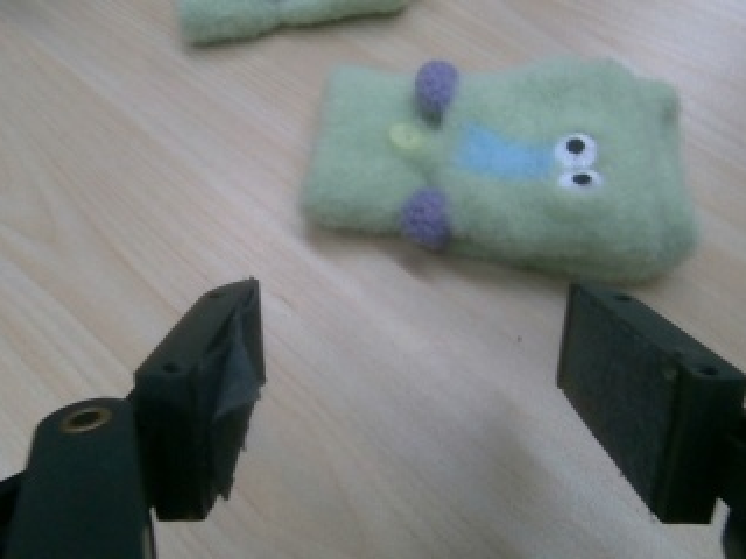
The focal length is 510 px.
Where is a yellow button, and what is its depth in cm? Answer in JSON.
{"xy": [404, 133], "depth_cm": 15.1}
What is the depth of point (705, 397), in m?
0.065
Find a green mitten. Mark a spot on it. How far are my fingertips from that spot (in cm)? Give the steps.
Where the fingertips would meet: pixel (405, 308), depth ≈ 11.2 cm
Green mitten: pixel (516, 166), depth ≈ 13.9 cm
Forward = object depth − fingertip depth = 13.9 − 11.2 = 2.7 cm
Right of the fingertips ≈ 3.3 cm
Down from the fingertips ≈ -3.7 cm
Total distance = √(forward² + right² + down²) = √(2.7² + 3.3² + (-3.7)²) = 5.6 cm
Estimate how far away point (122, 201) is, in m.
0.166
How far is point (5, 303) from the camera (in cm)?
15.0
